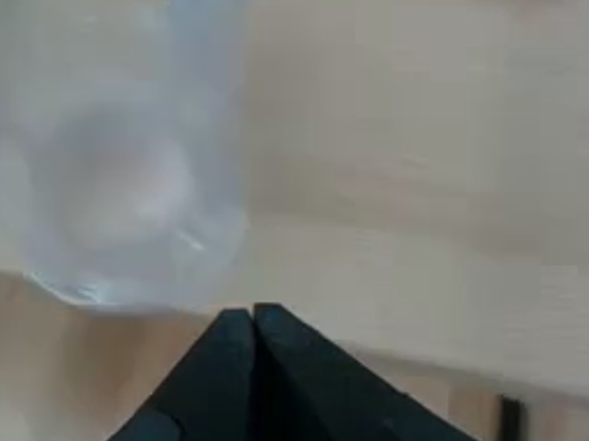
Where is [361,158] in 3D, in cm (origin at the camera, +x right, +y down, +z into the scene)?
(1.8, -1.8, 21.7)

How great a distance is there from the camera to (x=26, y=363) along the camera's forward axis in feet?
1.09

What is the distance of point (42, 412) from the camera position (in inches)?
12.73

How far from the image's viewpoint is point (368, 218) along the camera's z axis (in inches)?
8.23

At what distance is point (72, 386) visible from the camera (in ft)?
1.08

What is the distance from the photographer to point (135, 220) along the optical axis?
0.20 meters

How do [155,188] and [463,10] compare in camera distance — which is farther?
[463,10]

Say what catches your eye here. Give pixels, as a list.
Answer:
- glass cup (128, 132)

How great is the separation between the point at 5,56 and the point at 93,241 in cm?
7.5

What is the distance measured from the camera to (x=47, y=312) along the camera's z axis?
34.5 centimetres

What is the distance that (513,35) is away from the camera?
239 mm

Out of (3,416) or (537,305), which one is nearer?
(537,305)

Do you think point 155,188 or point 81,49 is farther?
point 81,49

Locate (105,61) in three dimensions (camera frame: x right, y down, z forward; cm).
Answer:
(-6.0, -5.0, 22.8)

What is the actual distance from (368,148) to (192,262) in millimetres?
60

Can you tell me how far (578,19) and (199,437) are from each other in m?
0.22

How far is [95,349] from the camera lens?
33.8 cm

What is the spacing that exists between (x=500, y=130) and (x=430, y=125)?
0.02 metres
